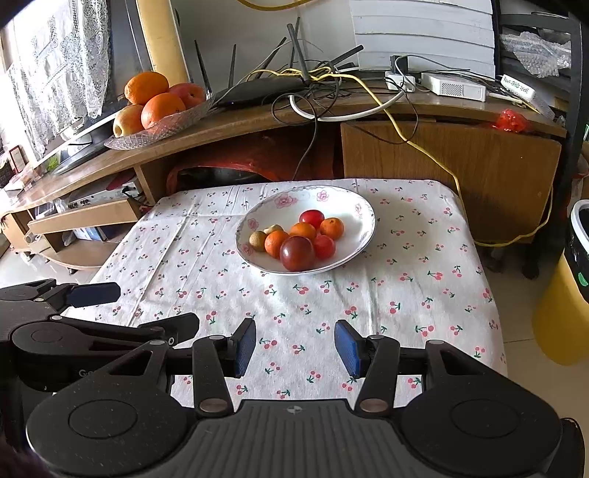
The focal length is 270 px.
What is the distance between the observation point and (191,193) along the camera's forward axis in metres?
0.525

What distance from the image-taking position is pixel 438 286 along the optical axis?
27.0cm

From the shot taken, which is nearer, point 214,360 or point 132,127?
point 214,360

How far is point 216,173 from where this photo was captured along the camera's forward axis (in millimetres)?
551

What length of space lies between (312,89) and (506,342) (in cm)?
64.1

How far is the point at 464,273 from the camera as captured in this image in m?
0.273

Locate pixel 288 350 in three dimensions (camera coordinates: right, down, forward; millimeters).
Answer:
(-7, 90, 259)

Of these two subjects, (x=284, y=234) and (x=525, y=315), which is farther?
(x=525, y=315)

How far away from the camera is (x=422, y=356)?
8.1cm

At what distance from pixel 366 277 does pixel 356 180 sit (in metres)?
0.202

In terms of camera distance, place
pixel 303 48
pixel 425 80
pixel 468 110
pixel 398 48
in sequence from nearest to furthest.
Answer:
pixel 468 110 → pixel 425 80 → pixel 398 48 → pixel 303 48

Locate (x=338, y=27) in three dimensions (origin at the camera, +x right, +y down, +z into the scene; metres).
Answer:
(0.116, -0.617, 0.521)

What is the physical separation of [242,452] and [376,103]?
442 millimetres

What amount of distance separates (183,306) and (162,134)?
30.7cm

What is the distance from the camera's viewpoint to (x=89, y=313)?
0.324 meters

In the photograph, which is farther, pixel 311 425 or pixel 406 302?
pixel 406 302

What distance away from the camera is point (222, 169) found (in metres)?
0.540

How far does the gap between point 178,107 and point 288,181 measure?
9.59 inches

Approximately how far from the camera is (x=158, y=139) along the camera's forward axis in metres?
0.418

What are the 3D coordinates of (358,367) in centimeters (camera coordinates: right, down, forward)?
(2.3, 4.0, 9.3)

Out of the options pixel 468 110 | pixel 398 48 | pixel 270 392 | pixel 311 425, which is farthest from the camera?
pixel 398 48

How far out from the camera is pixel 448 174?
39.4 cm

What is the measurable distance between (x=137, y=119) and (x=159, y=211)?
195 mm
